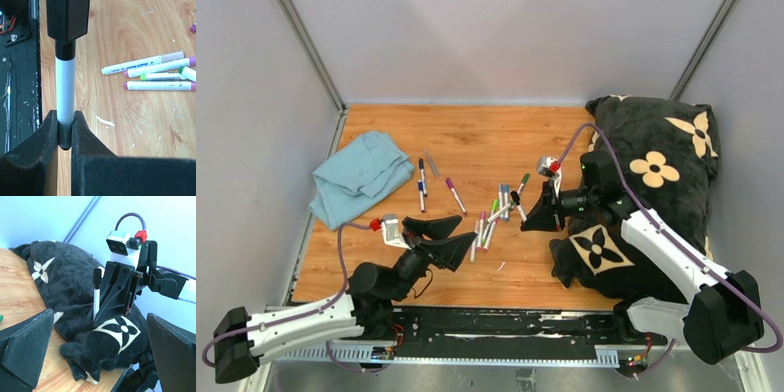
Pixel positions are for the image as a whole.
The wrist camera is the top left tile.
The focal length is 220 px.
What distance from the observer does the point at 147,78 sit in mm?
331

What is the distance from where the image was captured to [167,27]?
35.4cm

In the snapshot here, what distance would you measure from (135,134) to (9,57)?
0.996ft

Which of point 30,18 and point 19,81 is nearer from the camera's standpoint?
point 19,81

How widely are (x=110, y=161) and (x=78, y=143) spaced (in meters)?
0.058

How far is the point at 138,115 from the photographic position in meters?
0.327

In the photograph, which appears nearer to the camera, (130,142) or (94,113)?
(130,142)

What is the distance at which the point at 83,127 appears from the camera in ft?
0.368

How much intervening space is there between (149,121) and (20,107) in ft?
0.761

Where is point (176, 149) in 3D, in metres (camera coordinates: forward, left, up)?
(0.299, -0.101, -0.066)

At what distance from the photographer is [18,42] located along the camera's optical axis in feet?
1.486

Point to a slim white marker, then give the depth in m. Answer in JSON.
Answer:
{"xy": [66, 89], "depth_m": 0.105}

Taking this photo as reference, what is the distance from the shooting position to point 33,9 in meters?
0.471

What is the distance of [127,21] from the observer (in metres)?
0.383

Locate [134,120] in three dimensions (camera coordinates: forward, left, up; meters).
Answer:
(0.328, -0.052, -0.033)

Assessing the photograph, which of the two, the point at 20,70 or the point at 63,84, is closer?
the point at 63,84

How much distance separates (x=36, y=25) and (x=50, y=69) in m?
0.122

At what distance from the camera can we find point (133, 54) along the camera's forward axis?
360mm
